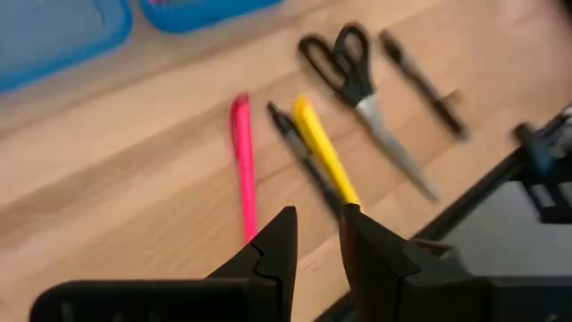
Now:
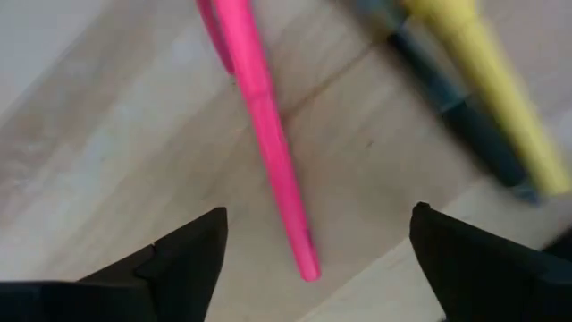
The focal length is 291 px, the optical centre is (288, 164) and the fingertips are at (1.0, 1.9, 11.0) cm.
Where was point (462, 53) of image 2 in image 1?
[331, 171]
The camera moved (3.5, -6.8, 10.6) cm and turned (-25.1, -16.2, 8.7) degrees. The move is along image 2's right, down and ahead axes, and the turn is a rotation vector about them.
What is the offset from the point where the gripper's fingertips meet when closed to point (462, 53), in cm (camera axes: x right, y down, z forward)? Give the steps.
In image 1: (331, 171)
Lens distortion: small
Corrected for the turn = (331, 171) rotated by (25.1, 16.2, -8.7) degrees = (422, 14)
Parallax in x = 422 - 462 = -40 px
Pixels from centre = 422 - 288 = 134 px
Depth = (focal length · move right - pixels from centre · move ahead) / parallax = (291 · 3.5 - 134 · 10.6) / (-40) = (1018.5 - 1420.4) / (-40) = -401.9 / (-40) = 10.0 cm
Right of the camera = (x - centre x) · depth / focal length = (462 - 288) · 10.0 / 291 = 6.0 cm
Down from the camera = (y - centre y) · depth / focal length = (53 - 164) · 10.0 / 291 = -3.8 cm
From the fingertips = (right, down, depth) - fingertips = (6.0, -3.8, 10.0) - (1.0, 1.9, 11.0) = (5.0, -5.7, -1.0) cm
Between the fingers? no
